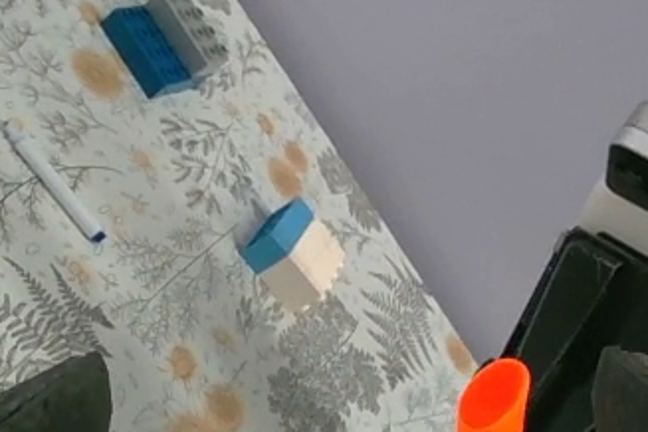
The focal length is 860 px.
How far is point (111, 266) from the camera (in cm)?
50.2
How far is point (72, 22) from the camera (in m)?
0.58
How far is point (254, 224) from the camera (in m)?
0.64
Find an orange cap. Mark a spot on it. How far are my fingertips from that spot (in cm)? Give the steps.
Where the fingertips would meet: at (352, 372), depth ≈ 14.9 cm
Orange cap: at (498, 393), depth ≈ 24.7 cm
Ahead = object depth - fingertip depth = 24.7 - 14.9 = 9.8 cm
Right of the fingertips ≈ 4.1 cm
Down from the fingertips ≈ 1.9 cm
Distance = √(ahead² + right² + down²) = √(9.8² + 4.1² + 1.9²) = 10.8 cm
